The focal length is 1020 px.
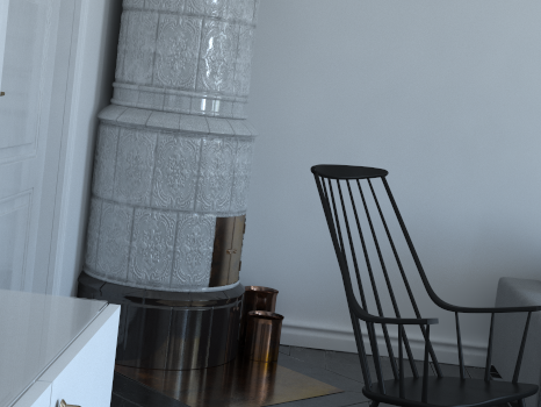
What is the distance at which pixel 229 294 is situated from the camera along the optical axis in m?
4.54

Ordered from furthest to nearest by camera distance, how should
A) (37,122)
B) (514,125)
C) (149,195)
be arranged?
(514,125)
(149,195)
(37,122)

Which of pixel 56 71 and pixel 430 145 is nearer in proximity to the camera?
pixel 56 71

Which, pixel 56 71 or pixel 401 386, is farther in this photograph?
pixel 56 71

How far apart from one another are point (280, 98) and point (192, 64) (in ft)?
2.40

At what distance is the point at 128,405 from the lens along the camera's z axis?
12.8ft

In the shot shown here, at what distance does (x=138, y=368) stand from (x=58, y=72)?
1307 mm

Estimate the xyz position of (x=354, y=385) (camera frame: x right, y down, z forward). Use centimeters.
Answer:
(37, 79, 448)

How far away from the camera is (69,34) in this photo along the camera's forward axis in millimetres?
3888

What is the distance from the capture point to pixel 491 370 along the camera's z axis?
194 inches

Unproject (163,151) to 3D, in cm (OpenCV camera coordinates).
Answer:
(-45, -22, 432)

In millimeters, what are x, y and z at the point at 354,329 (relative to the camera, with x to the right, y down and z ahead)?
(271, 404, 3288)

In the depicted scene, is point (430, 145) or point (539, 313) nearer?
point (539, 313)

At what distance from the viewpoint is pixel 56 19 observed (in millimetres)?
3844

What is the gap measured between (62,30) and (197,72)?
2.19 feet

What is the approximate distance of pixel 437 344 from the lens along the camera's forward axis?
5.04 metres

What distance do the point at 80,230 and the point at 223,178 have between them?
67cm

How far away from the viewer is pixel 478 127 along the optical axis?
4.93 metres

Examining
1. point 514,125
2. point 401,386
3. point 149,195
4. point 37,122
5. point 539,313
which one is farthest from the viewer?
point 514,125

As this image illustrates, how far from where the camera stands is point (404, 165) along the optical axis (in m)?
4.97

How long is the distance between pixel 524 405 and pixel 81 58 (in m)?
2.09

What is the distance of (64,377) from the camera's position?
1750mm

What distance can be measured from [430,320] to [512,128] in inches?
88.4
